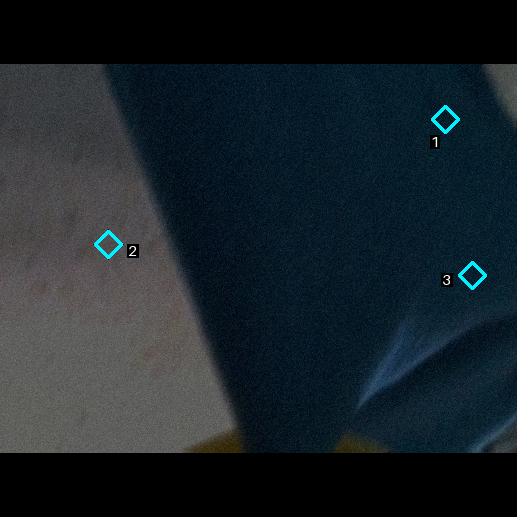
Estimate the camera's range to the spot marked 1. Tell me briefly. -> Roughly 23.9 centimeters from the viewpoint.
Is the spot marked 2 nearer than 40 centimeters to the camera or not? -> yes
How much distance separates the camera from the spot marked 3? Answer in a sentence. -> Its depth is about 20.4 centimeters.
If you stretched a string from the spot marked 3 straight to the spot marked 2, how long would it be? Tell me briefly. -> Approximately 14.0 centimeters.
